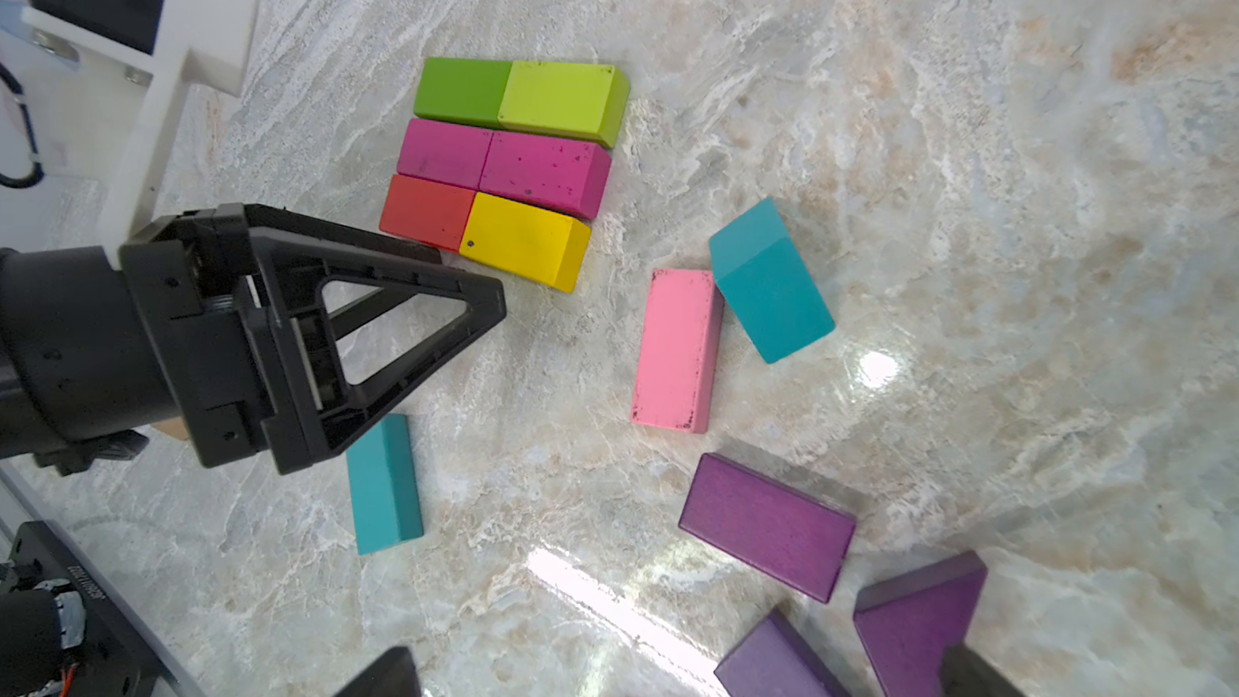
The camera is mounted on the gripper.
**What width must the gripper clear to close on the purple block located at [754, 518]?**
around 1.1 inches

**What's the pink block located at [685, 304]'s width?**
around 1.2 inches

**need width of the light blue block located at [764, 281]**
around 1.2 inches

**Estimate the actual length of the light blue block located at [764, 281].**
around 2.1 inches

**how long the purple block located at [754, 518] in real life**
around 2.3 inches

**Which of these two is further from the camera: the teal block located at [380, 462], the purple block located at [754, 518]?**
the teal block

